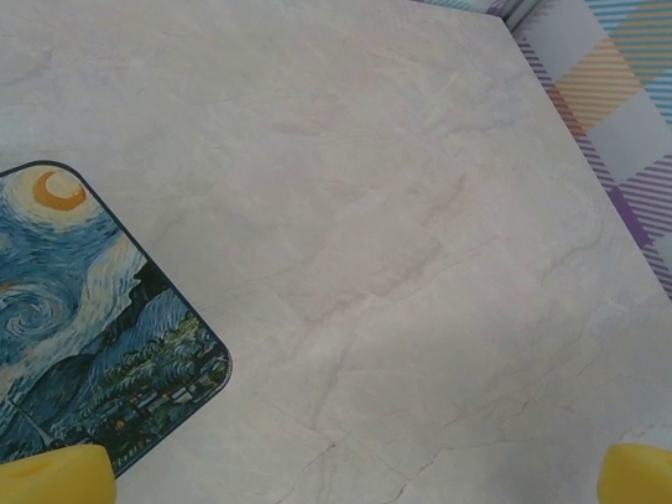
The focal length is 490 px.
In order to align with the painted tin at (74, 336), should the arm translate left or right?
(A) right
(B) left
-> (B)
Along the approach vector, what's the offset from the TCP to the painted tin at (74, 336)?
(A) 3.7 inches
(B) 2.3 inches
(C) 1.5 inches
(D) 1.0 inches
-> (A)
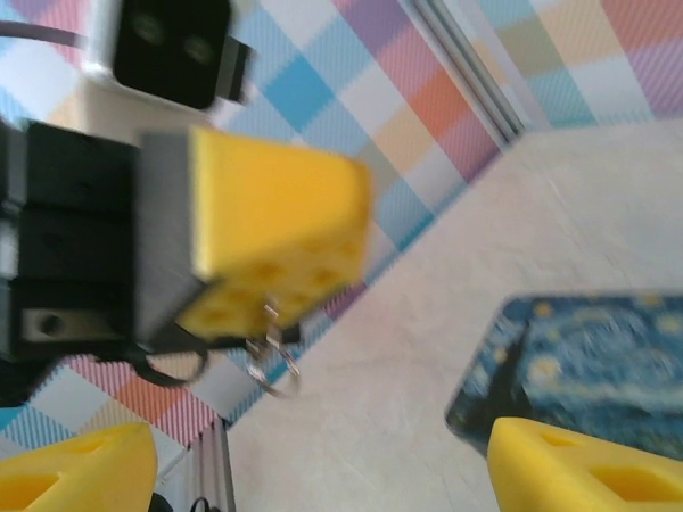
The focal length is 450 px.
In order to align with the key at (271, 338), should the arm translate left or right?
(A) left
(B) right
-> (A)
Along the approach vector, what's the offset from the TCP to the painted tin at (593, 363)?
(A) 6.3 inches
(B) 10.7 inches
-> (A)
